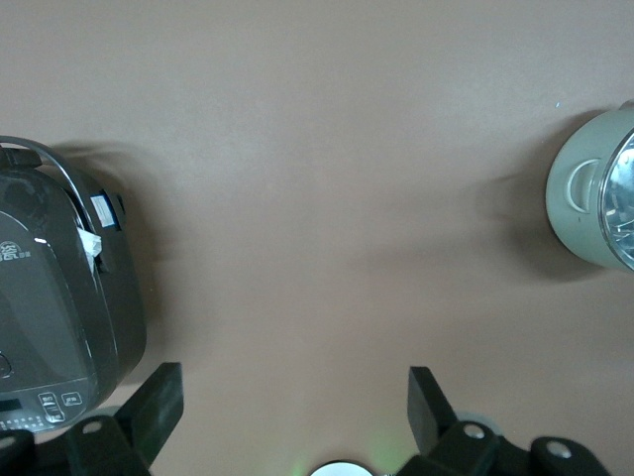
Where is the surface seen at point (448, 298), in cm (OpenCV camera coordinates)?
(21.9, 9.7, 65.5)

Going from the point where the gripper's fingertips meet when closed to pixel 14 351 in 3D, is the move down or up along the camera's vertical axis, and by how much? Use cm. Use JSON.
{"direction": "down", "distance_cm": 7.0}

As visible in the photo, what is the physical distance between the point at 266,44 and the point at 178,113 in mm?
171

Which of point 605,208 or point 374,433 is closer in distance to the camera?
point 605,208

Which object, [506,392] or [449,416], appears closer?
[449,416]

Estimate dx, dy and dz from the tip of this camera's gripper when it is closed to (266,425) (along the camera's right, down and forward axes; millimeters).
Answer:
(-86, 271, 530)

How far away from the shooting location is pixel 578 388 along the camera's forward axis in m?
0.69

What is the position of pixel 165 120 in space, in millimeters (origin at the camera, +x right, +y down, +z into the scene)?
(-239, -189, 592)

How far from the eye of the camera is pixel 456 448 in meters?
0.10

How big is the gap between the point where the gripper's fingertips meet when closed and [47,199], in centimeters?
45.4

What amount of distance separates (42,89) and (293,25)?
39.5 cm

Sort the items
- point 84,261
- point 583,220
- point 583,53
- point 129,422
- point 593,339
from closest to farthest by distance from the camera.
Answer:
point 129,422, point 84,261, point 583,220, point 583,53, point 593,339

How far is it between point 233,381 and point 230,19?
23.16 inches

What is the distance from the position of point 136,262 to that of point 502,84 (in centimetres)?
65.2

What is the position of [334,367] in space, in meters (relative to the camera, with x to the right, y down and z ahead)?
(0.025, 0.220, 0.675)

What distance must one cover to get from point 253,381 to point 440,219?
0.43m

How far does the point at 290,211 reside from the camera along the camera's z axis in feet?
2.04

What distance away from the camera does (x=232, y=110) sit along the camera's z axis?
1.942 feet

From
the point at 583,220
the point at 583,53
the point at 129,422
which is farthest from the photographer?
the point at 583,53

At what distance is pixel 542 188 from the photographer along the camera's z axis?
623 mm

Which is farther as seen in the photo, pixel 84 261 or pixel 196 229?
pixel 196 229

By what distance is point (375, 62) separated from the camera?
583mm

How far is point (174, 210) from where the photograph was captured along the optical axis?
0.62 meters

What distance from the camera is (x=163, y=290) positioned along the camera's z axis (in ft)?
2.11

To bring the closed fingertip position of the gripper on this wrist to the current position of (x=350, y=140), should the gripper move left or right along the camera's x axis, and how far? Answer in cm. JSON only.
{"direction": "right", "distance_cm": 5.8}

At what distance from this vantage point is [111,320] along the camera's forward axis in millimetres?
502

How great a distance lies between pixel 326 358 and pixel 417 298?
189 millimetres
